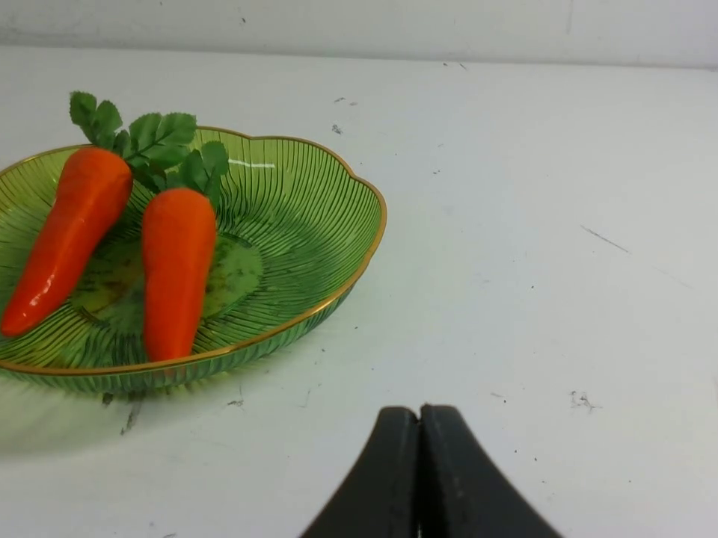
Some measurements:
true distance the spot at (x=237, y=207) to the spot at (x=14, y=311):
0.138 metres
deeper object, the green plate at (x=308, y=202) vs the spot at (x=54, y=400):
The green plate at (x=308, y=202)
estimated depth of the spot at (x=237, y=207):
0.407 metres
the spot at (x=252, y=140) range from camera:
0.415 metres
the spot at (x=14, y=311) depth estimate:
0.310 metres
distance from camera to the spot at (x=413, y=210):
0.429 metres
